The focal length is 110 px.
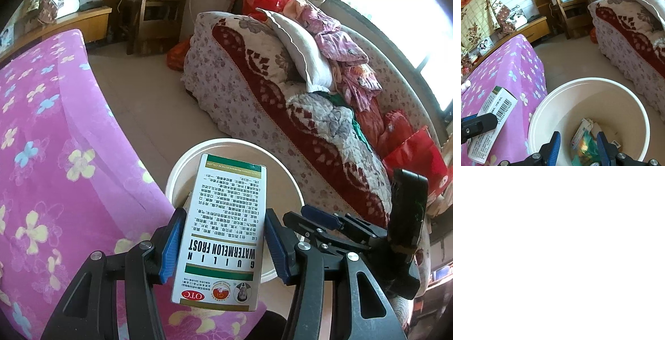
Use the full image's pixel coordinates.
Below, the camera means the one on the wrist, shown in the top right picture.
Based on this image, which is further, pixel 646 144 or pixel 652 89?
pixel 652 89

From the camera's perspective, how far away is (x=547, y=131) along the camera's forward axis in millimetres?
294

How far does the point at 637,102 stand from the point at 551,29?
5.682 ft

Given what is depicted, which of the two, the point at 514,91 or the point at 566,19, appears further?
the point at 566,19

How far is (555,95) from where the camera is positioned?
0.296m

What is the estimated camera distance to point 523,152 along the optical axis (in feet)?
0.529

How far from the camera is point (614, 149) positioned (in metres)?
0.071

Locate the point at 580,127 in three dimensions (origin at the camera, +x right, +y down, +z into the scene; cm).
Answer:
(6.7, 16.8, 39.7)

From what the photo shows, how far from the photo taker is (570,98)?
1.060 feet

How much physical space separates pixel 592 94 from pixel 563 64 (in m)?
0.775

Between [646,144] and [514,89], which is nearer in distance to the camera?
[646,144]

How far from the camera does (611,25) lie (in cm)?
50.3

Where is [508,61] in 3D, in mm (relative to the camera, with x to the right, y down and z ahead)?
(-205, -88, 377)

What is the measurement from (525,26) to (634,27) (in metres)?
1.325

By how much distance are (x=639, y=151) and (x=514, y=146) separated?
0.747ft

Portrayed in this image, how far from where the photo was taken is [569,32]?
51.77 inches

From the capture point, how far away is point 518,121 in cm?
20.8
